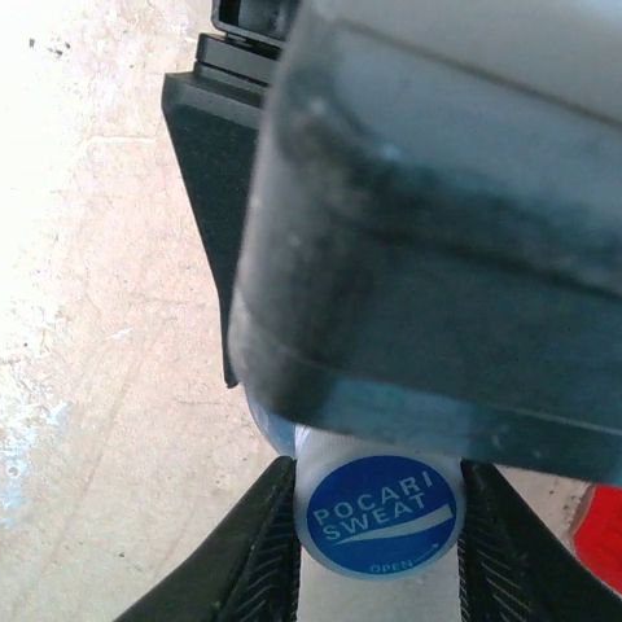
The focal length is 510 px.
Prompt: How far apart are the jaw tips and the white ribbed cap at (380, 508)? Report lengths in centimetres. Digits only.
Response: 1.2

